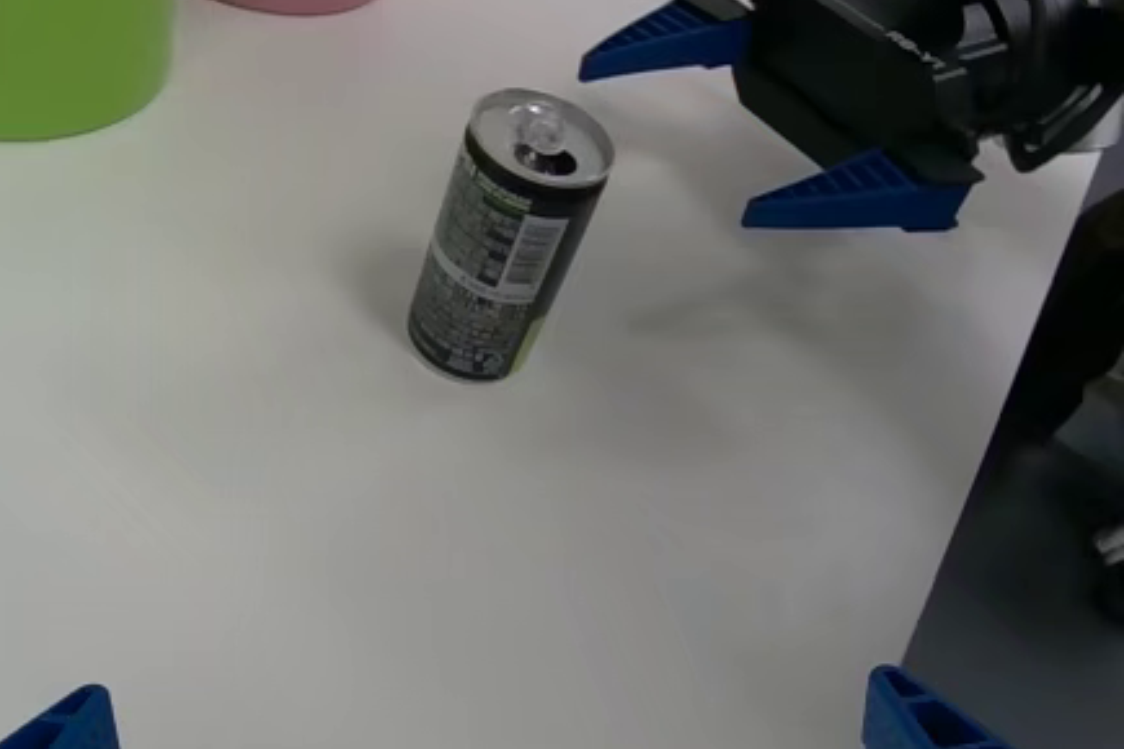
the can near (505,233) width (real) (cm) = 5.1
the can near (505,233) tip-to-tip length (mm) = 112
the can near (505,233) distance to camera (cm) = 34.9
